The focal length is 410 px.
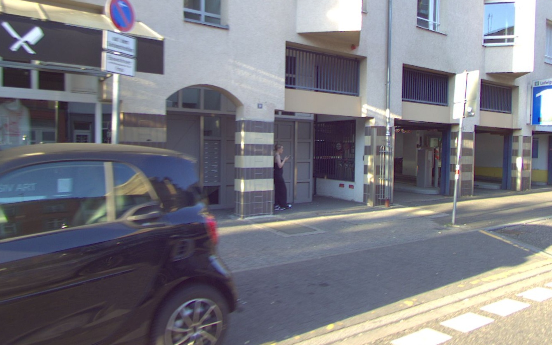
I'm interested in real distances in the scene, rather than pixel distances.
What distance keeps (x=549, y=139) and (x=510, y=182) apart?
4.56 m

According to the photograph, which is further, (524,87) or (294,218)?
(524,87)

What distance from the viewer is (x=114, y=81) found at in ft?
23.0

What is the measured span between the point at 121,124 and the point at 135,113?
0.30 m

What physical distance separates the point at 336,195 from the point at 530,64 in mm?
9309

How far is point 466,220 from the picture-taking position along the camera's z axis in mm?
9128

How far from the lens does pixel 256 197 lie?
8844 mm

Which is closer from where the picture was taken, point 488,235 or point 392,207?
point 488,235

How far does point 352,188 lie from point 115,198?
9903mm

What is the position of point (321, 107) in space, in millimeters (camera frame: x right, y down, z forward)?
(1106, -1535, 10021)

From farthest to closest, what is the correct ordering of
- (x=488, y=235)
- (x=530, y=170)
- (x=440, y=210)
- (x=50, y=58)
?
(x=530, y=170) → (x=440, y=210) → (x=488, y=235) → (x=50, y=58)

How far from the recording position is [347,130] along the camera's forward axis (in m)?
12.2

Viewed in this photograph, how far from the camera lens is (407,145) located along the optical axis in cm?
1997

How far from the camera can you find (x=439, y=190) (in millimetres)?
14556

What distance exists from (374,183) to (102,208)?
29.7ft

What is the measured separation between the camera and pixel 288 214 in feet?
30.2

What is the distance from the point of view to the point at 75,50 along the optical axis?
5.45 meters

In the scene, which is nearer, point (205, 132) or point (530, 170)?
point (205, 132)

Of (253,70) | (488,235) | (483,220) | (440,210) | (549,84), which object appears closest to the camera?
(488,235)

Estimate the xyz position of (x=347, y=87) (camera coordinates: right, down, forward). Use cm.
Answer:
(208, -239, 1196)

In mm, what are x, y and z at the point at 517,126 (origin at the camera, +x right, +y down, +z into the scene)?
(9021, -1658, 15640)

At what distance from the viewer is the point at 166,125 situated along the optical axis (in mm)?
9090

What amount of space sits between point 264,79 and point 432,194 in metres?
7.36
